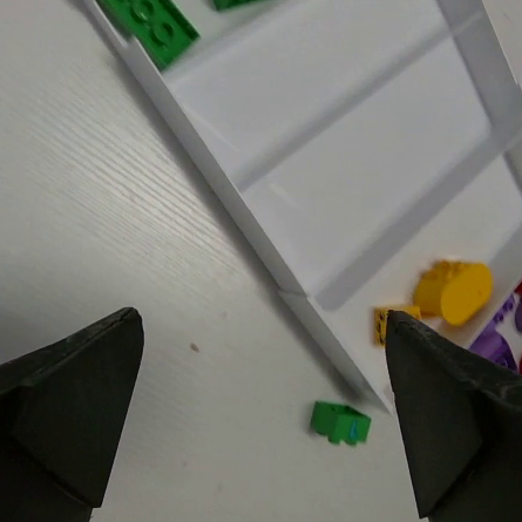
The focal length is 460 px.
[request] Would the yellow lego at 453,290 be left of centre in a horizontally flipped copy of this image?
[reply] yes
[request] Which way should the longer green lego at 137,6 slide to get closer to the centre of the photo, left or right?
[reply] right
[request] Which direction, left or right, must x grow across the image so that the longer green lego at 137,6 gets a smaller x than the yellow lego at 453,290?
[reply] right
